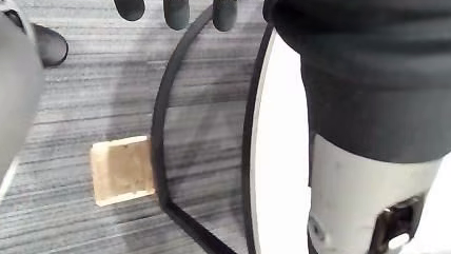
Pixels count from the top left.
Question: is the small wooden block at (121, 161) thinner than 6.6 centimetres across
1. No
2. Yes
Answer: 1. No

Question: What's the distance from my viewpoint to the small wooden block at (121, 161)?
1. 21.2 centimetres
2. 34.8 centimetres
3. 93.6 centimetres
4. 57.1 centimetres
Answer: 4. 57.1 centimetres

